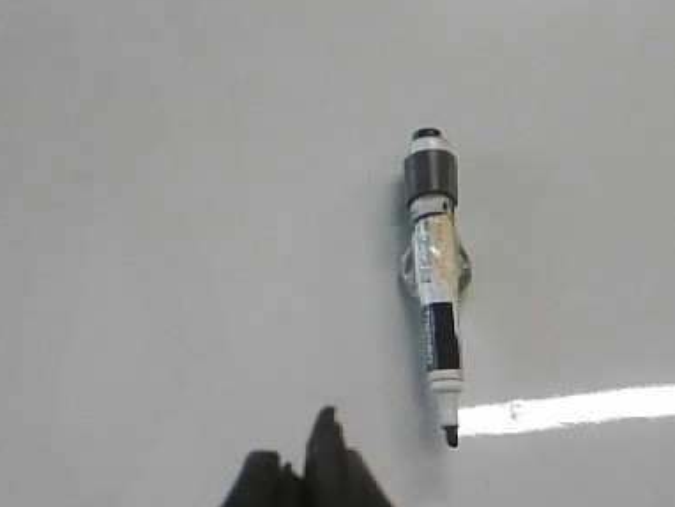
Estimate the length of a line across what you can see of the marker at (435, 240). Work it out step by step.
True span ≈ 11.6 cm
Edge pixels: (435, 129), (435, 401)
Apparent span = 401 − 129 = 272 px
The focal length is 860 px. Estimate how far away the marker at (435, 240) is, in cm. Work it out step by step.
Depth = focal length × true span ÷ apparent span = 860 × 11.6 ÷ 272 = 36.7 cm
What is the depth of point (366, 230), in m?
0.39
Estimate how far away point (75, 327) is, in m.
0.40
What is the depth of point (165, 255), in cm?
39.8
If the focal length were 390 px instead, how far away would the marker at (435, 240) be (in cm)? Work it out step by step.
Depth = focal length × true span ÷ apparent span = 390 × 11.6 ÷ 272 = 16.6 cm
